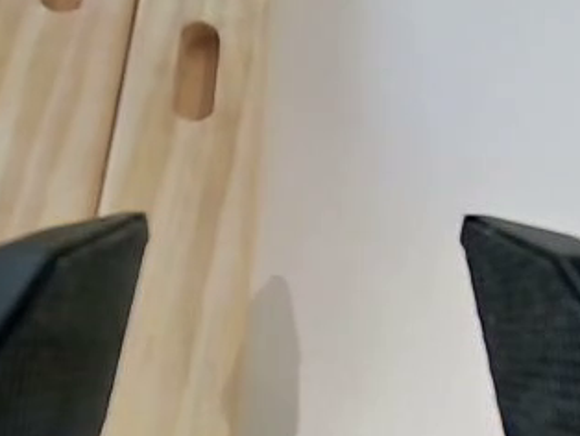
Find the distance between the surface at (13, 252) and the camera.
7.0 cm or so.

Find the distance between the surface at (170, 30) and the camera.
14.5 cm or so.

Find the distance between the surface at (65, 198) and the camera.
12.5 cm or so.

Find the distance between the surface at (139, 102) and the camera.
13.7 cm or so.

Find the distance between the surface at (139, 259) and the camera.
9.8 cm or so.

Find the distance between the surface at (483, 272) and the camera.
9.3 cm or so.

